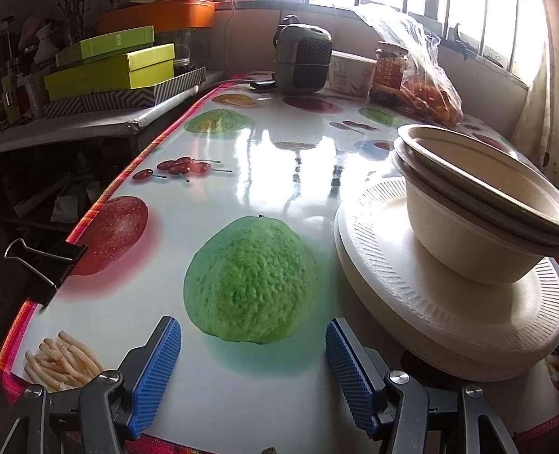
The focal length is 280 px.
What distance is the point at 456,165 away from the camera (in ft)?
0.563

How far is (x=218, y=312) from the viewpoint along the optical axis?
12.8 cm

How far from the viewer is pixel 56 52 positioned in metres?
0.490

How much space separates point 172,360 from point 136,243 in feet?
0.286

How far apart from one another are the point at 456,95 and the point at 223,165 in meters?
0.573

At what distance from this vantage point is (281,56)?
40.1 centimetres

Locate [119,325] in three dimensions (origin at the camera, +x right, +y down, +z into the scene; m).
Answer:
(-0.079, 0.048, 0.115)

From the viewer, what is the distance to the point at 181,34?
50.8cm

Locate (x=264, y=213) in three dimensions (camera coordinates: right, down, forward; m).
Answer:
(-0.010, -0.009, 0.189)

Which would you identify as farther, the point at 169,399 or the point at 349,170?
the point at 349,170

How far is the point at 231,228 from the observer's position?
0.175 meters

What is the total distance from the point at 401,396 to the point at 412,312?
4.3 cm

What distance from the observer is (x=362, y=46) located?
0.639m

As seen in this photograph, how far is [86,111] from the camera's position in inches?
16.28

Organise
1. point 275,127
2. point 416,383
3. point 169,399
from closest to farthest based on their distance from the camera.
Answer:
point 416,383
point 169,399
point 275,127

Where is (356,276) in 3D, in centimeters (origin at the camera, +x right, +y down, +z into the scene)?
(3.7, 2.3, 12.6)

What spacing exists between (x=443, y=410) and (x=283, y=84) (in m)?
0.482

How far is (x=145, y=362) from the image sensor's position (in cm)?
7.7

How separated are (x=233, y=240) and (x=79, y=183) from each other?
2.158 ft

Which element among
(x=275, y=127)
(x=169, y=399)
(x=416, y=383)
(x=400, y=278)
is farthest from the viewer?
(x=275, y=127)

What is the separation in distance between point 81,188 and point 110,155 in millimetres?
119

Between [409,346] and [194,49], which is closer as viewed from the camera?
[409,346]
